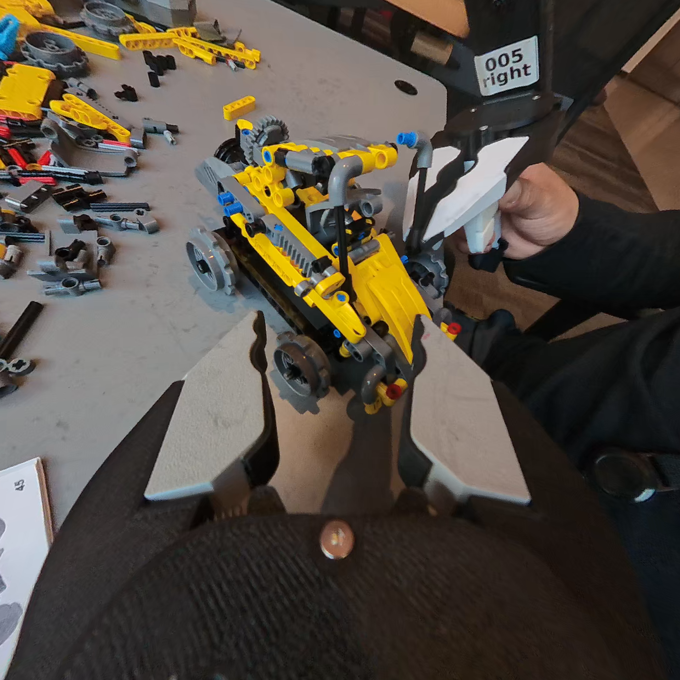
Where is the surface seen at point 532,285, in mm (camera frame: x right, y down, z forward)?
(234, -66, 346)

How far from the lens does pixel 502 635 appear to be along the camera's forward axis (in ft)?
0.13

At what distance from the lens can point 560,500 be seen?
59mm

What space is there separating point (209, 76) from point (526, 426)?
391 millimetres

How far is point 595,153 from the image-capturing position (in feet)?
8.49

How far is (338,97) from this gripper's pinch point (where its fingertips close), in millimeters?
321

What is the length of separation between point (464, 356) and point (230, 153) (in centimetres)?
18.5

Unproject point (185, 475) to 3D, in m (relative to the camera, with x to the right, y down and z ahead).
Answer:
(-0.034, 0.030, 0.064)

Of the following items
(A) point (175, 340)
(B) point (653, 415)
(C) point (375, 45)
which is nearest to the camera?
(A) point (175, 340)

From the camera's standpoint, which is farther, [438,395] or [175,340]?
[175,340]

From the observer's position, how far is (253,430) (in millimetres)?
74

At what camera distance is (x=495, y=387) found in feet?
0.29

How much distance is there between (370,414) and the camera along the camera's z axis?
172 mm

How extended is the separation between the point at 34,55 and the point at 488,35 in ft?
1.08

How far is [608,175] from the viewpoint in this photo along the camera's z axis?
2.44m

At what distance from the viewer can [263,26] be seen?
35.9 cm

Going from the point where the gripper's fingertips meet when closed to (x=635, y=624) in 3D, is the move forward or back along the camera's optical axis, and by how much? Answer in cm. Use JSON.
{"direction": "back", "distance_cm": 10.8}

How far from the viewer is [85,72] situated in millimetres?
234

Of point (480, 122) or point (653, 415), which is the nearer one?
point (653, 415)

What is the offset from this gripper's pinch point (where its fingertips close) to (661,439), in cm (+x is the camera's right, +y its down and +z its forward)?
(19.8, 7.6, 2.3)

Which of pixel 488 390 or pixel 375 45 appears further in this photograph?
pixel 375 45

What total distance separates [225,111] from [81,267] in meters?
0.19

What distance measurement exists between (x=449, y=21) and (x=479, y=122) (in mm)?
322

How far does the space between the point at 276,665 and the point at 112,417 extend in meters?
0.14

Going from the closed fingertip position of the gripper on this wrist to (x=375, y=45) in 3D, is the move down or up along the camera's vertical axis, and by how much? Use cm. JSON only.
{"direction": "up", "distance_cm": 53.3}

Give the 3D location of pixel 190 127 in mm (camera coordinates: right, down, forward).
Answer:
(-126, -179, 240)

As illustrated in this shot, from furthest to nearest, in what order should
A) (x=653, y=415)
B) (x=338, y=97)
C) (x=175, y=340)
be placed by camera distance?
1. (x=338, y=97)
2. (x=653, y=415)
3. (x=175, y=340)
